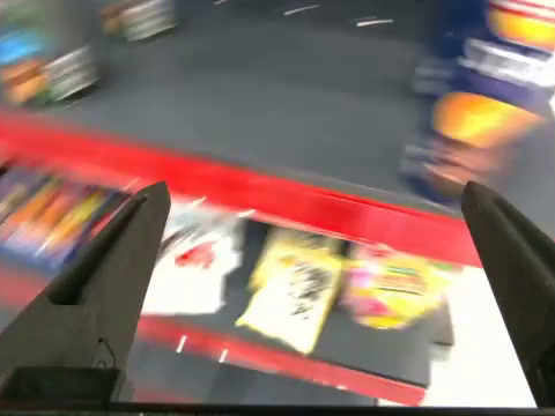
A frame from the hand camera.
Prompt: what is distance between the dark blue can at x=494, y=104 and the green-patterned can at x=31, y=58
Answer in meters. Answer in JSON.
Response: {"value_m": 0.349}

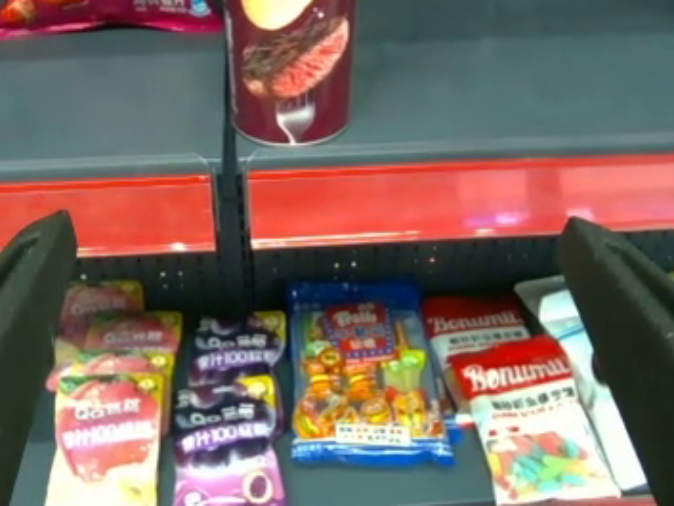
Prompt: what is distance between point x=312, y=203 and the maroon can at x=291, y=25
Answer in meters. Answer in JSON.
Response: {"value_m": 0.085}

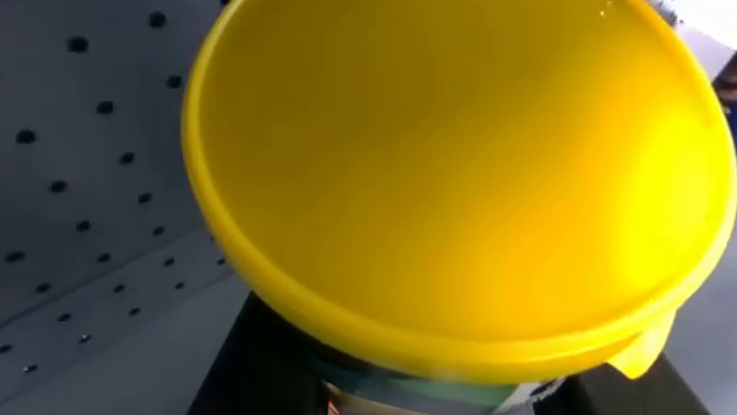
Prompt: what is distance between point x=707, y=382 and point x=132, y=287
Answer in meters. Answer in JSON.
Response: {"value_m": 0.313}

